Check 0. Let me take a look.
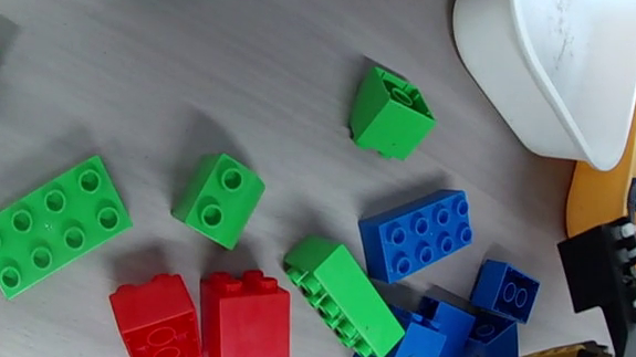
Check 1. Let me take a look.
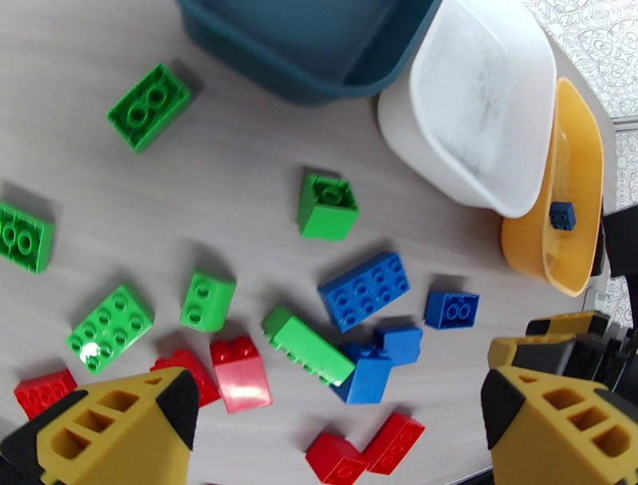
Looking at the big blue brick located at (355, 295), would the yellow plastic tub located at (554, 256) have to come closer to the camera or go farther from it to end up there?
closer

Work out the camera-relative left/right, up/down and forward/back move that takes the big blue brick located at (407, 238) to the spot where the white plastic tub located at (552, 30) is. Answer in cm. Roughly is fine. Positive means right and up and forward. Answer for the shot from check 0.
(16, 16, 8)

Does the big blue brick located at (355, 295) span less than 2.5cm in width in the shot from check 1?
nope

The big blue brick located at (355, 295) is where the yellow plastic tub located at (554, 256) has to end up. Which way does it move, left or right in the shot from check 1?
left

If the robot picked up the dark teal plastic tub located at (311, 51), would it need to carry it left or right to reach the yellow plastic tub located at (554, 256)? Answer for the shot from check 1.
right

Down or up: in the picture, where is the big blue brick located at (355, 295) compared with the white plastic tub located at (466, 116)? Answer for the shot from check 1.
down

